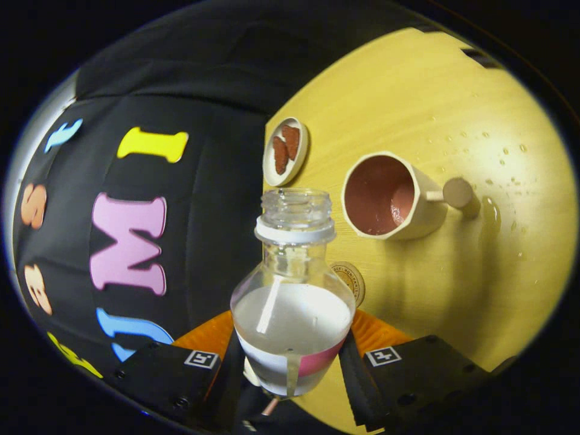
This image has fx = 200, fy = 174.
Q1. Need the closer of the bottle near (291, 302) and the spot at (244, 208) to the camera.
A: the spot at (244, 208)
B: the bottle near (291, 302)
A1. B

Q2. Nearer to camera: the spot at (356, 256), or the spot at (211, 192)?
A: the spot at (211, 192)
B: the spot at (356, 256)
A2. B

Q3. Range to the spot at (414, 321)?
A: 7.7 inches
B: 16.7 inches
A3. A

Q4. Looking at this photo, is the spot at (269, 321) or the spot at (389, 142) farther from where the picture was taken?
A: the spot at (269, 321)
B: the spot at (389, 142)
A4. B

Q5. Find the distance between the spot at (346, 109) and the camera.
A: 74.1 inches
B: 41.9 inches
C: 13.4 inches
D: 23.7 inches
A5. C

